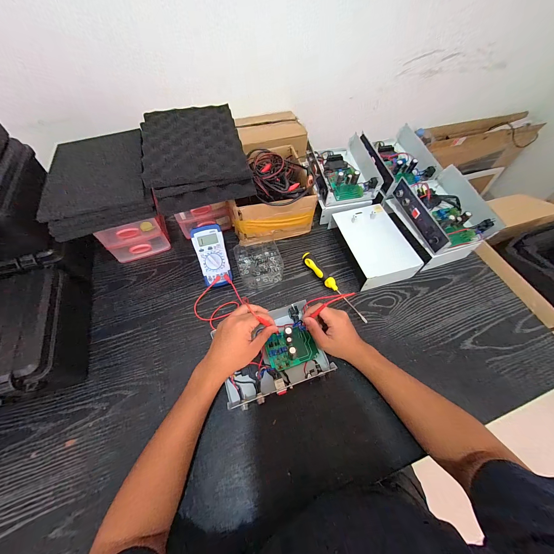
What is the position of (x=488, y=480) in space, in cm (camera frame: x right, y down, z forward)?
(26.5, 25.4, 29.5)

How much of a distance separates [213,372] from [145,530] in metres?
0.199

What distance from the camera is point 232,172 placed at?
0.484 m

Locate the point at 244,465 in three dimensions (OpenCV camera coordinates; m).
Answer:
(-0.055, 0.322, 0.403)

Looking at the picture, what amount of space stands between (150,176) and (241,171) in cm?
17.8

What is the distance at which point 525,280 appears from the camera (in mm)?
588

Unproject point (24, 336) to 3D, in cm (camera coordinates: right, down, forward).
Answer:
(-41.3, 9.8, 38.6)

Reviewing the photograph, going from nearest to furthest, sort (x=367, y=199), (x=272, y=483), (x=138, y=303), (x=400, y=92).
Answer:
(x=272, y=483), (x=138, y=303), (x=367, y=199), (x=400, y=92)

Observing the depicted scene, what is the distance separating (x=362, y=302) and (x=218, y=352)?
0.349 metres

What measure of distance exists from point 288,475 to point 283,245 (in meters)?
0.493

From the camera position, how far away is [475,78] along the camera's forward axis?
112.4cm

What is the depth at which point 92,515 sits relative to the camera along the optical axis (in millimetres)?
369

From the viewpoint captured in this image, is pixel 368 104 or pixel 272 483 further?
pixel 368 104

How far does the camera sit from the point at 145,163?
0.477 metres

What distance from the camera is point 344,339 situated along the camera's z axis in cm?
43.7

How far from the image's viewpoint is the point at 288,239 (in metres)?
0.660

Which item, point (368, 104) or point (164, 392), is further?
point (368, 104)

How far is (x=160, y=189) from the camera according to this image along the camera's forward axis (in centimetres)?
46.5

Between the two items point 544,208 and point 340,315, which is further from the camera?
point 544,208

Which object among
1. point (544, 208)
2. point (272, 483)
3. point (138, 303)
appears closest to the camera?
point (272, 483)

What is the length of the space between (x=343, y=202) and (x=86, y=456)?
752mm

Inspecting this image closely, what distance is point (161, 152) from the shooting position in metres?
0.489

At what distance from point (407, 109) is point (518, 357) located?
1241 millimetres
